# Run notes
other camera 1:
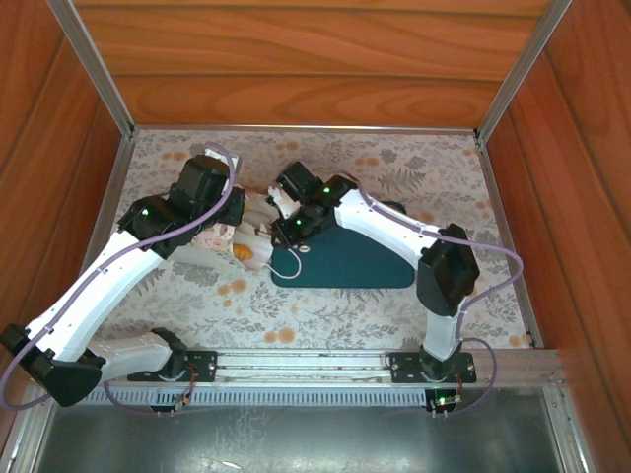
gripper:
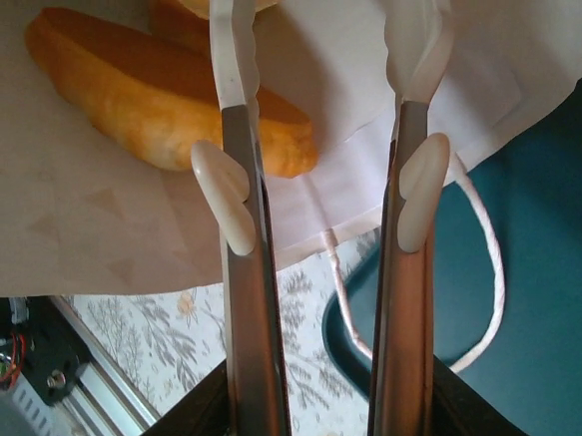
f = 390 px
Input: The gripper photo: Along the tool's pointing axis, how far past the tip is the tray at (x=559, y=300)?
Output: 84 mm
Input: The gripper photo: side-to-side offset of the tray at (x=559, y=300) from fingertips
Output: right by 114 mm
